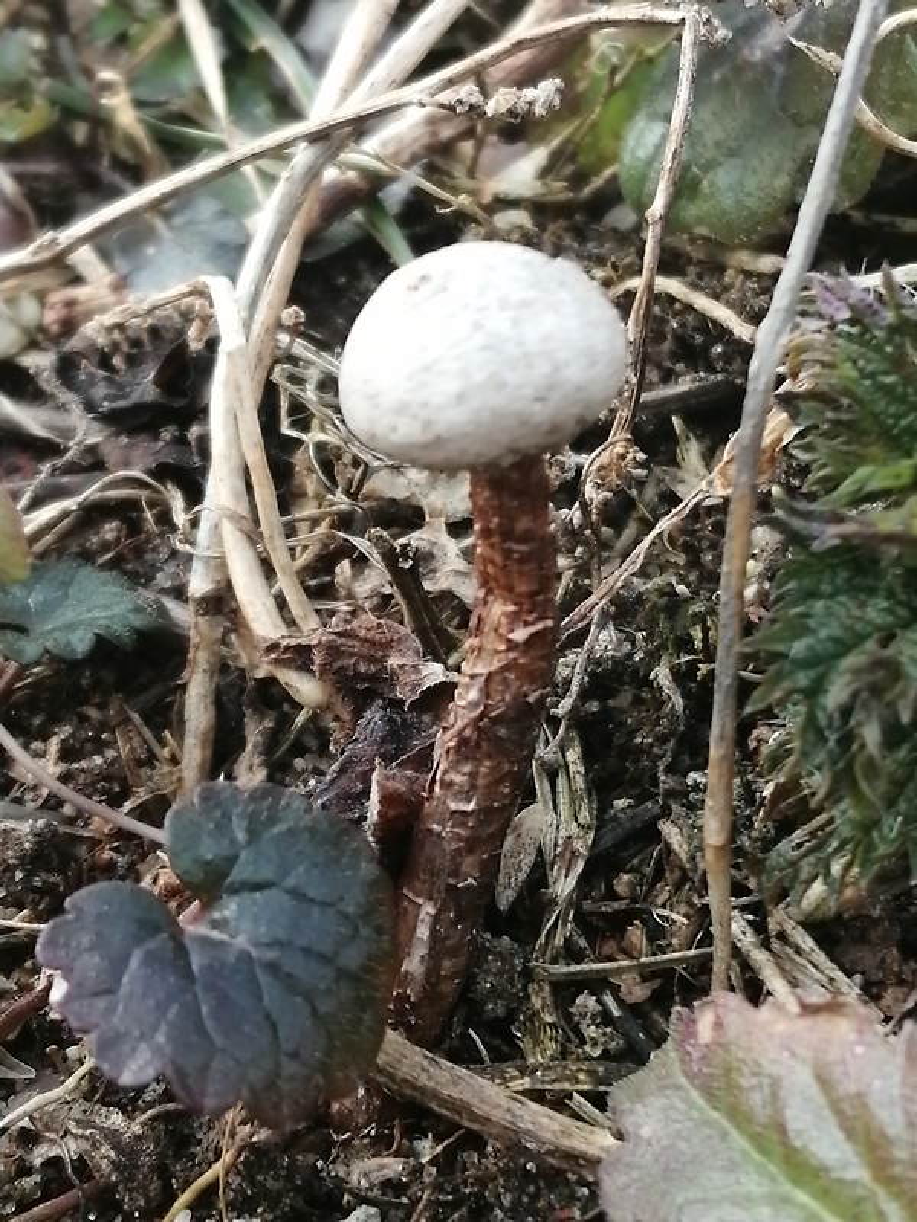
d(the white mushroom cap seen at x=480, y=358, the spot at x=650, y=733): 4.0 centimetres
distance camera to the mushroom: 8.1 centimetres
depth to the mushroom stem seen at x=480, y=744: 9.6 centimetres
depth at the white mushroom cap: 8.1 centimetres
